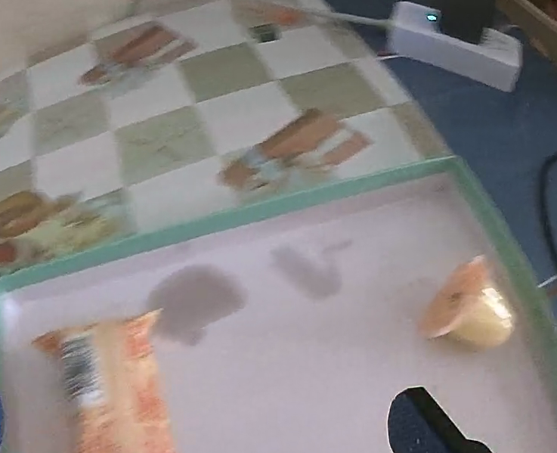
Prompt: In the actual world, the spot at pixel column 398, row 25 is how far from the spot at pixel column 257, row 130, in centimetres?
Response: Around 16.0 centimetres

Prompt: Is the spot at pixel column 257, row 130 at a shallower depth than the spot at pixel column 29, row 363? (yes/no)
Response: No

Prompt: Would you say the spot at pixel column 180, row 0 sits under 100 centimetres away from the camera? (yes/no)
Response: Yes

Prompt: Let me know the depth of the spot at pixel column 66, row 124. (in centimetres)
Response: Around 34.2 centimetres

